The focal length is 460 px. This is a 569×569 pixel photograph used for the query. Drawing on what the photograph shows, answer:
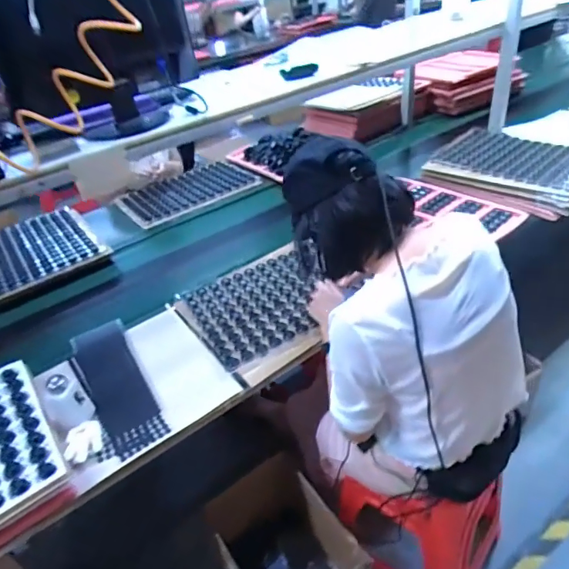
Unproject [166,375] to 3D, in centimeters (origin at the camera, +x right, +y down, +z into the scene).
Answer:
(-27.3, 20.9, 105.8)

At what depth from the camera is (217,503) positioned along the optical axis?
4.102 feet

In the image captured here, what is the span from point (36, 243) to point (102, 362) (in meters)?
0.530

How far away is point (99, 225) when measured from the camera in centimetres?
168.8

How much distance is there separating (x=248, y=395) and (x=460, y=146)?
1.209 m

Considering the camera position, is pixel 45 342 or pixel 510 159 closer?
pixel 45 342

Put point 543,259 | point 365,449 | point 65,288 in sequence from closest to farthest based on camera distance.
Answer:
point 365,449 < point 65,288 < point 543,259

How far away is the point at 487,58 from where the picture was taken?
2.138 meters

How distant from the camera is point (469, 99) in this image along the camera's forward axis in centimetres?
206.1

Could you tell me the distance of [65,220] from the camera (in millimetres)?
1551

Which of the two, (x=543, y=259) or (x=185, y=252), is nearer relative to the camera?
(x=185, y=252)

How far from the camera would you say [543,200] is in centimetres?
135.1

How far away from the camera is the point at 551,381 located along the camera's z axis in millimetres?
1722

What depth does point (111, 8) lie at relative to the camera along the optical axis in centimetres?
82.9

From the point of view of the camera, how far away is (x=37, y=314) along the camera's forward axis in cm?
138.5

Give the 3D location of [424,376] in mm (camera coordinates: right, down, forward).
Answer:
(233, 153, 763)

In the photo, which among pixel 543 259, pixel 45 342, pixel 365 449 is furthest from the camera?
pixel 543 259

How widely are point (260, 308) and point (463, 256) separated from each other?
54.6 cm

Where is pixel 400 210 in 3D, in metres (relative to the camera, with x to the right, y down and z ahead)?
(0.199, -0.127, 0.785)

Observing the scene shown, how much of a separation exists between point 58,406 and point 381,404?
0.630 metres

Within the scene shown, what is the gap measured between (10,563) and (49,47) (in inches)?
40.26

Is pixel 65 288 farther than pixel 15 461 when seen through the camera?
Yes

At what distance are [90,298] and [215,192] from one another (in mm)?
577
